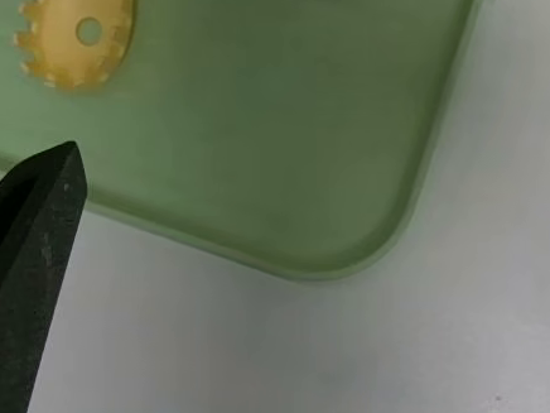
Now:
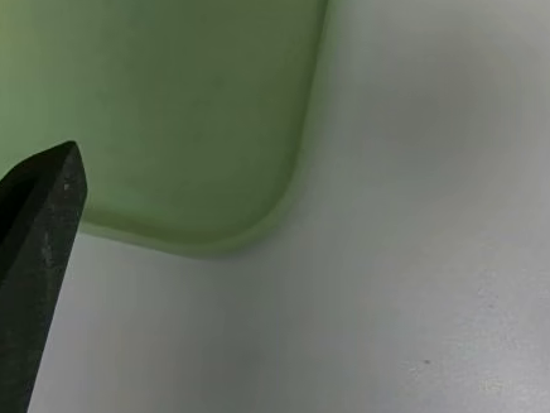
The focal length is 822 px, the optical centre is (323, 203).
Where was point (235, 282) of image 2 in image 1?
[334, 308]
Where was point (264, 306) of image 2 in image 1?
[358, 332]
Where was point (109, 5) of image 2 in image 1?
[247, 48]
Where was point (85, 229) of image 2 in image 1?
[203, 245]
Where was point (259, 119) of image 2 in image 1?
[372, 165]
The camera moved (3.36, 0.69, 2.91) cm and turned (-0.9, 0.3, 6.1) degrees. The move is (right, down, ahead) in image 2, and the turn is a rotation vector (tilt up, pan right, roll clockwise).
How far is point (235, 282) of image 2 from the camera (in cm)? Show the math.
In image 1: (334, 308)
Lens distortion: small
Without the rotation = (334, 308) rotated by (0.9, -0.3, -6.1) degrees = (340, 293)
Parallax in x = 340 - 235 = 105 px
Pixels from centre = 340 - 323 = 17 px
Depth = (focal length * move right - pixels from centre * move ahead) / parallax = (822 * 3.36 - 17 * 2.91) / 105 = (2761.92 - 49.47) / 105 = 2712.45 / 105 = 25.8 cm
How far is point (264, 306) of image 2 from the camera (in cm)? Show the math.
In image 1: (358, 332)
Lens distortion: small
Without the rotation = (358, 332) rotated by (0.9, -0.3, -6.1) degrees = (366, 315)
Parallax in x = 366 - 264 = 102 px
Pixels from centre = 366 - 323 = 43 px
Depth = (focal length * move right - pixels from centre * move ahead) / parallax = (822 * 3.36 - 43 * 2.91) / 102 = (2761.92 - 125.13) / 102 = 2636.79 / 102 = 25.9 cm
